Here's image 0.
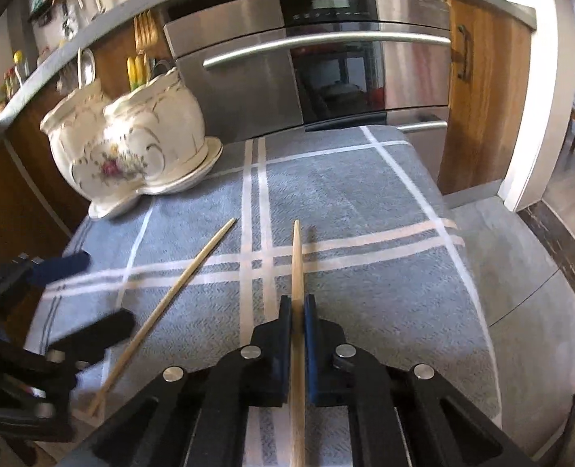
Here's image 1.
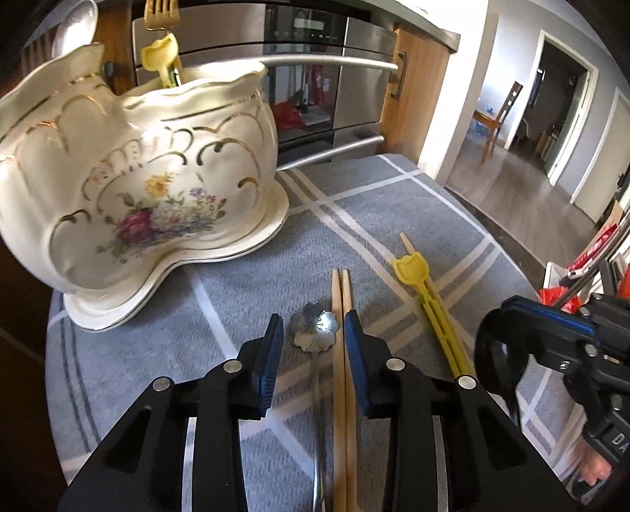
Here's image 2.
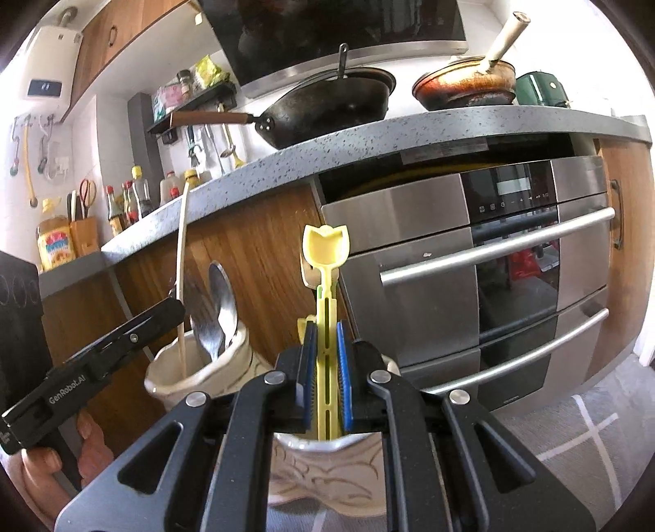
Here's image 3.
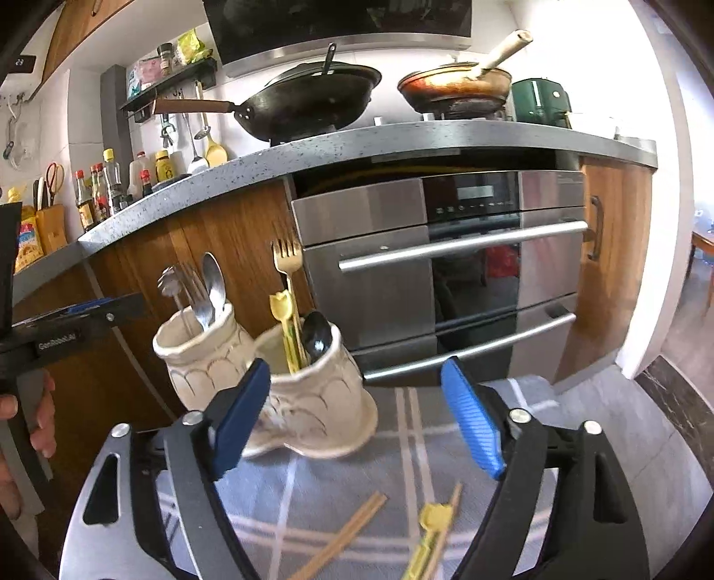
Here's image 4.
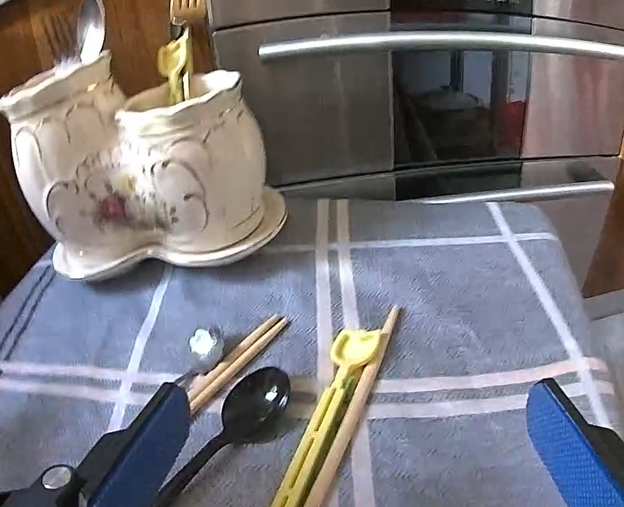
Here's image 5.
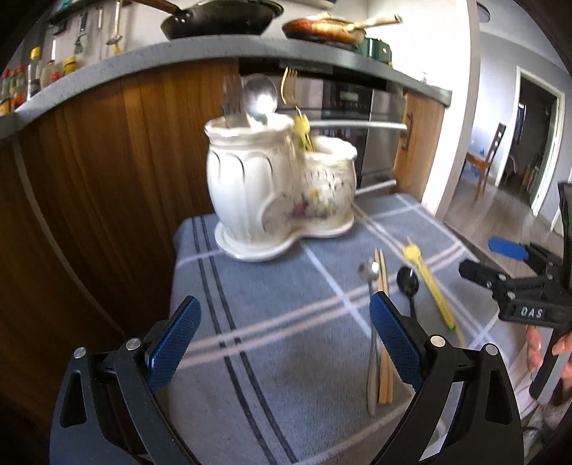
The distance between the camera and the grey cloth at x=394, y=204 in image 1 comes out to 22 cm.
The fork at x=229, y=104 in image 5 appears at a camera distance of 20 cm.
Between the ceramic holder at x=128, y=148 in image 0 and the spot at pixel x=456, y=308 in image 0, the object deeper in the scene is the ceramic holder at x=128, y=148 in image 0.
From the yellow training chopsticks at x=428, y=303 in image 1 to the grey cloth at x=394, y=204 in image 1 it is 11 cm.
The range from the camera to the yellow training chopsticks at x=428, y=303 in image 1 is 15 cm.
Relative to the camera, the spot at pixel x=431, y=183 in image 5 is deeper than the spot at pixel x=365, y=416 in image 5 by 89 cm.
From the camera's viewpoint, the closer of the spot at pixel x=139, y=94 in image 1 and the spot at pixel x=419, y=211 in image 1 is the spot at pixel x=139, y=94 in image 1.
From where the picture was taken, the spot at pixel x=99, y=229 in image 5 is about 34 cm away.
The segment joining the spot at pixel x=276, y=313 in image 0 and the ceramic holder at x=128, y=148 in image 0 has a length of 19 cm.
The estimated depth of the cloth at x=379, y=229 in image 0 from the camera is 16 cm.
